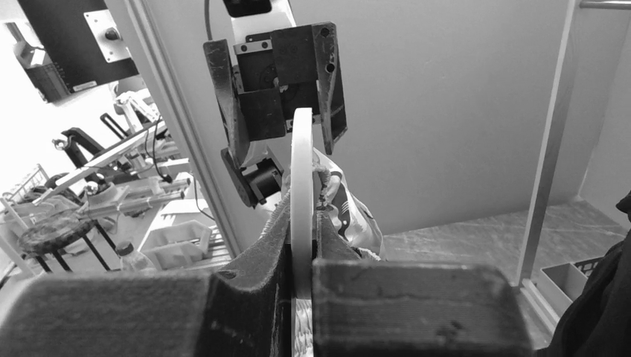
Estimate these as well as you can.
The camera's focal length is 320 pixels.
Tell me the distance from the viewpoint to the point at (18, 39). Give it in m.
3.191 m

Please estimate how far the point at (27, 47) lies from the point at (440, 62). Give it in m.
4.172 m

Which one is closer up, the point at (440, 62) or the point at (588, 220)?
the point at (440, 62)

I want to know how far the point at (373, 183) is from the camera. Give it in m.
0.861 m

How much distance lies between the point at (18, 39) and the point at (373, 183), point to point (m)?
4.168 m

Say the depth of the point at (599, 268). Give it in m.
0.286 m

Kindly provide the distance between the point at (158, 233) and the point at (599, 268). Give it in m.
1.041 m

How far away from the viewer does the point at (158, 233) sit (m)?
0.998 m

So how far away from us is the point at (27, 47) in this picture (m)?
3.190 m

